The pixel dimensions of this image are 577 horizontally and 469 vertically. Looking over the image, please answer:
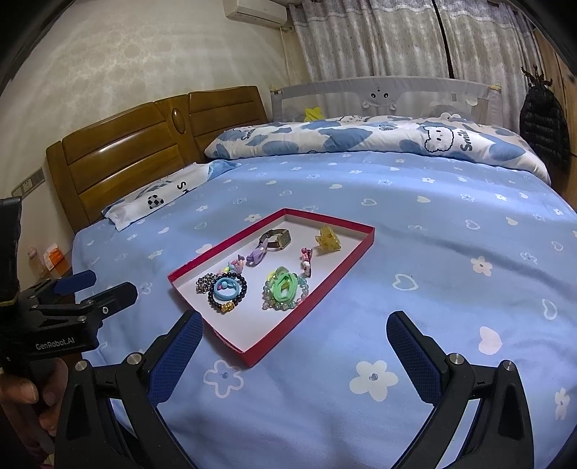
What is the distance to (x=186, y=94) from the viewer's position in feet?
3.70

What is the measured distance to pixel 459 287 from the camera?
9.35 inches

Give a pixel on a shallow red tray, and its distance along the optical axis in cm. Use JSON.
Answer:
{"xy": [325, 285], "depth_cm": 27.0}

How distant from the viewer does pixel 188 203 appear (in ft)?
2.48

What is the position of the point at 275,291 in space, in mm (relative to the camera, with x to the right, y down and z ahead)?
(-22, 56, 277)

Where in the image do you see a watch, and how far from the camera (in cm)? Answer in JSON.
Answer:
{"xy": [280, 239], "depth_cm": 38.5}

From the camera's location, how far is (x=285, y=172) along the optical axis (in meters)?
0.83

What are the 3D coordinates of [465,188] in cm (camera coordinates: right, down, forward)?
(49.5, -16.8, 48.2)

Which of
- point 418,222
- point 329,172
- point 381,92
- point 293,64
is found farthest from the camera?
point 293,64

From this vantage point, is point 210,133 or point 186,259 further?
point 210,133

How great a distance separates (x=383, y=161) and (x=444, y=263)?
0.62m

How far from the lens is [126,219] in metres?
0.71

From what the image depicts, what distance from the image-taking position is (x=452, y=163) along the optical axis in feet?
2.21

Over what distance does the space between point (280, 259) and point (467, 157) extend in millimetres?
972

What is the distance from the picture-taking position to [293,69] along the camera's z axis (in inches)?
76.10

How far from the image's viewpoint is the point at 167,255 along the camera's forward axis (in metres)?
0.44

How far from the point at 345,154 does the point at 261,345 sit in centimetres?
92.1

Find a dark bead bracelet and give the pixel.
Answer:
[228, 289]

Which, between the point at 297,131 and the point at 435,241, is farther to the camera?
the point at 297,131

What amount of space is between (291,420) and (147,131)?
57.98 inches
